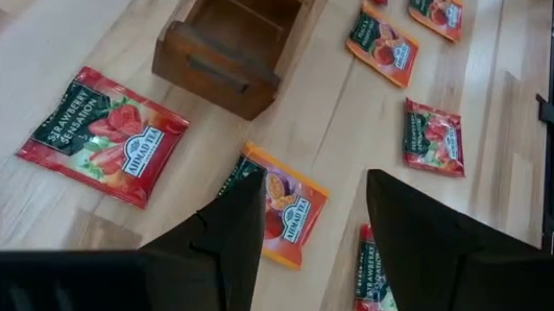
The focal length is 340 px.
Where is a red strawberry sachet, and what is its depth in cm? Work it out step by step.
Pixel: (105, 140)
Opposite edges: (55, 112), (161, 169)
Span in the image = √((161 − 55)² + (169 − 112)²) = 120 px
Real span ≈ 7.0 cm
Distance from the camera = focal length × real span ÷ span in the image = 340 × 7.0 ÷ 120 = 19.8 cm
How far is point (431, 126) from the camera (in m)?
0.32
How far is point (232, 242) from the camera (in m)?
0.07
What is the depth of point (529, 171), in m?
0.38
